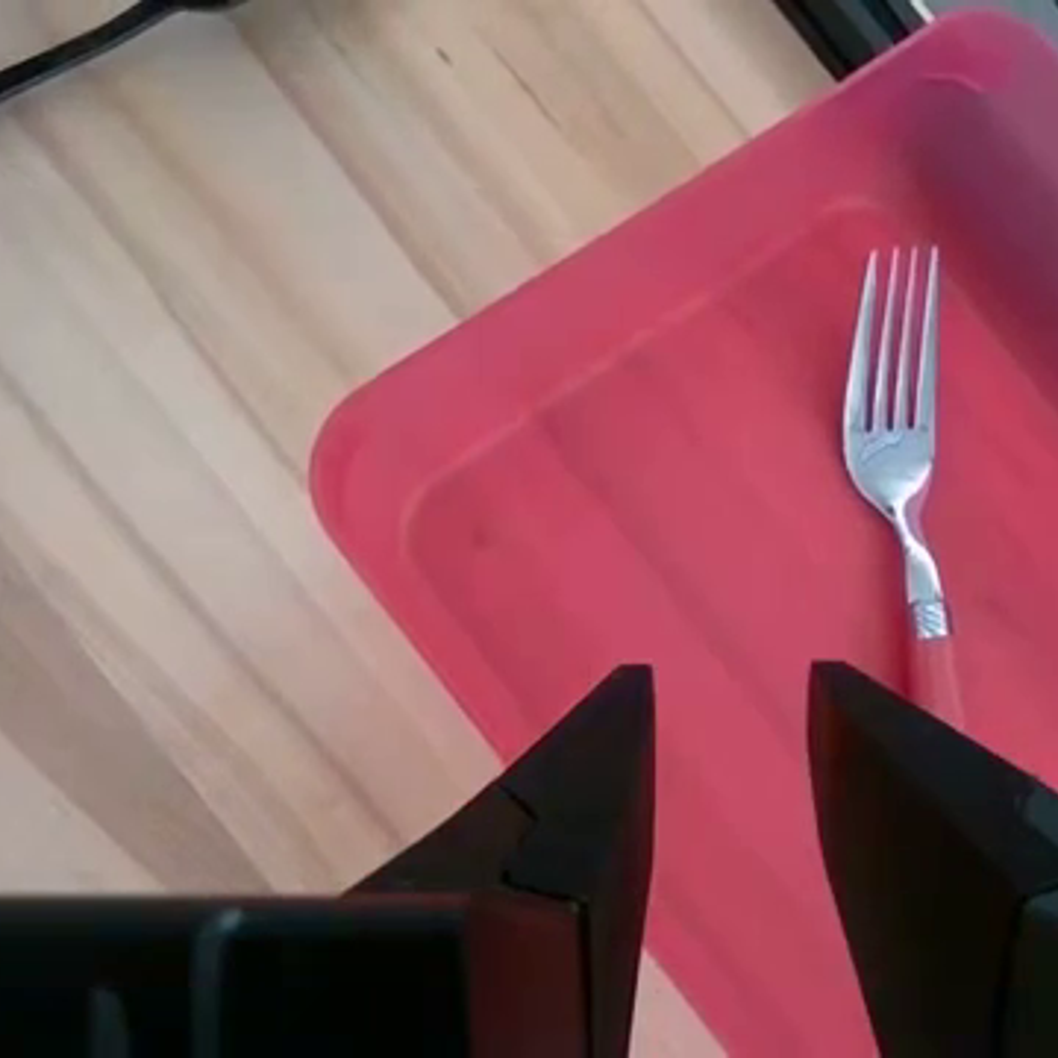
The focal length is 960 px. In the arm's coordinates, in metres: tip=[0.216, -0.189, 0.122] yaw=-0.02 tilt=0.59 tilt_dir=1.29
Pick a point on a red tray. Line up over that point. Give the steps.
Red tray: at (598, 442)
Going straight down, the gripper lands at: (605, 717)
Gap right in the picture: about -0.002 m
Gap up in the picture: about 0.068 m
Picture right, in the arm's axes = (cos(yaw), sin(yaw)) = (cos(-0.02), sin(-0.02)) = (1.000, -0.020)
Picture up, in the arm's axes = (-sin(yaw), cos(yaw)) = (0.020, 1.000)
Move = gap right * picture right + gap up * picture up = -0.002 * (1.000, -0.020) + 0.068 * (0.020, 1.000) = (-0.001, 0.068) m
New position = tip + move = (0.216, -0.189) + (-0.001, 0.068) = (0.215, -0.121) m
Length of the move = sqrt((-0.001)^2 + 0.068^2) = 0.068 m
Already lined up (within 0.02 m)? 0.068 >= 0.02, so no
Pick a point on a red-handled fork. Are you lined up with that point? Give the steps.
Red-handled fork: at (906, 504)
Going straight down, the gripper lands at: (605, 717)
Gap right in the picture: about 0.078 m
Gap up in the picture: about 0.055 m
Picture right, in the arm's axes = (cos(yaw), sin(yaw)) = (cos(-0.02), sin(-0.02)) = (1.000, -0.020)
Picture up, in the arm's axes = (-sin(yaw), cos(yaw)) = (0.020, 1.000)
Move = gap right * picture right + gap up * picture up = 0.078 * (1.000, -0.020) + 0.055 * (0.020, 1.000) = (0.079, 0.053) m
New position = tip + move = (0.216, -0.189) + (0.079, 0.053) = (0.295, -0.136) m
Length of the move = sqrt(0.079^2 + 0.053^2) = 0.095 m
Lined up (within 0.02 m)? 0.095 >= 0.02, so no
